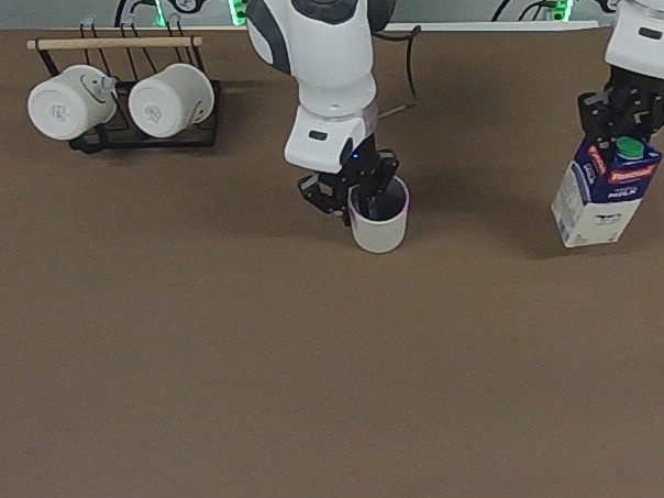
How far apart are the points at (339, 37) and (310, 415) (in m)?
0.474
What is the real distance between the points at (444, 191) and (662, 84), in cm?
42.7
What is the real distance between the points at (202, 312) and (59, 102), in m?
0.355
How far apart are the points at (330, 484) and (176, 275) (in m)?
0.356
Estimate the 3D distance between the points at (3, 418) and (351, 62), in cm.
62.5
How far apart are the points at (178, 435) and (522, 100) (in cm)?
72.8
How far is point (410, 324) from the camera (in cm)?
91.6
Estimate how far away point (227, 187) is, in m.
1.042
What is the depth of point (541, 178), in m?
1.063
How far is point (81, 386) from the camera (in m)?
0.859
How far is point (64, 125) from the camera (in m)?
0.951
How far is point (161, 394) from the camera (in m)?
0.856
